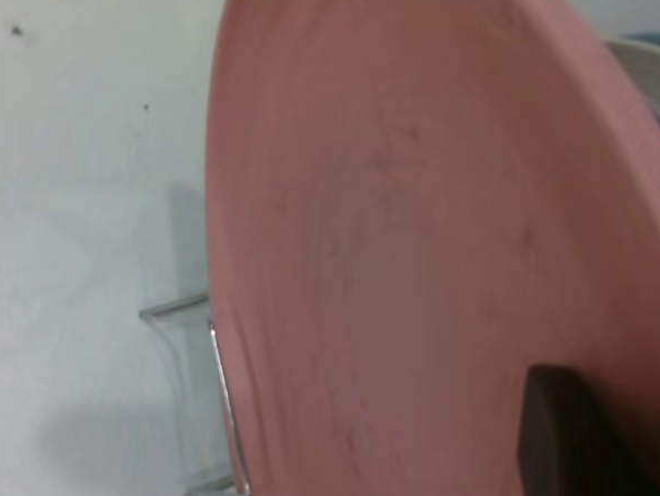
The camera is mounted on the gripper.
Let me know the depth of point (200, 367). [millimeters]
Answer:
333
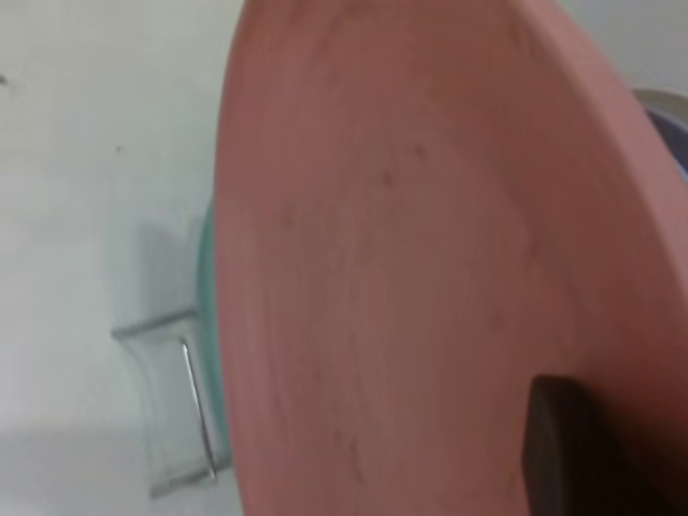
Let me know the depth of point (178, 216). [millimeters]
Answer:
388
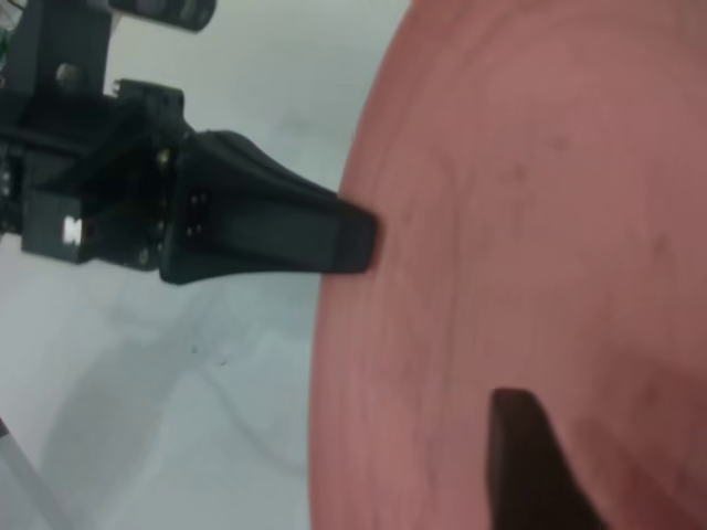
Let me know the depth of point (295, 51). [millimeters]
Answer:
542
